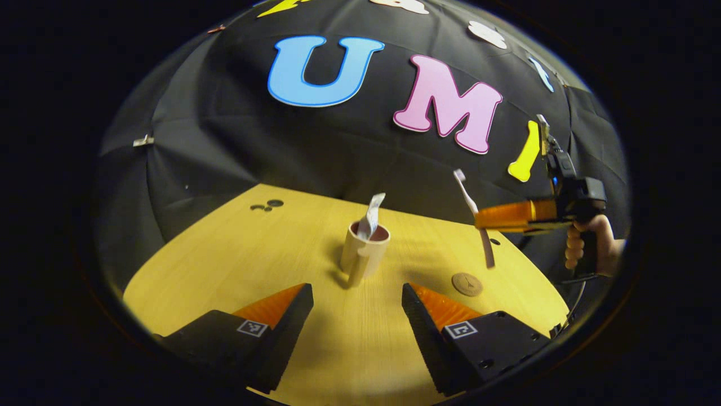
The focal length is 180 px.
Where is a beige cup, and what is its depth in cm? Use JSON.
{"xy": [361, 255], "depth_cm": 23.0}
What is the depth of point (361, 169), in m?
0.55
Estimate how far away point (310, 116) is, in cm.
43.9
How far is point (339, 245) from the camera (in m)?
0.39
